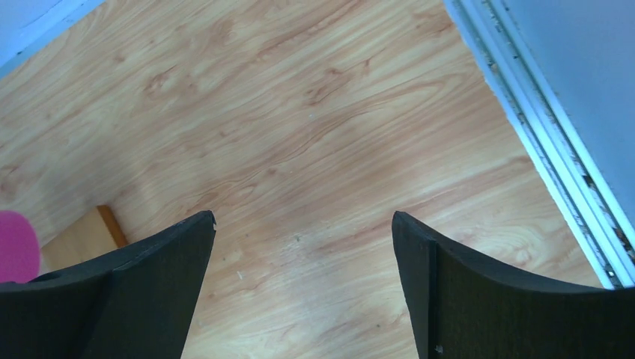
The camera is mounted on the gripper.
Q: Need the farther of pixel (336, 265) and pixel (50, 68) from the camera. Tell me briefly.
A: Measured from the camera, the farther of pixel (336, 265) and pixel (50, 68) is pixel (50, 68).
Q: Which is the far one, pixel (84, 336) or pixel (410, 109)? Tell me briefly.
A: Of pixel (84, 336) and pixel (410, 109), the camera is farther from pixel (410, 109).
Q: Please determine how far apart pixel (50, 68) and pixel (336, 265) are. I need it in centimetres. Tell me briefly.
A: The distance of pixel (50, 68) from pixel (336, 265) is about 51.0 cm.
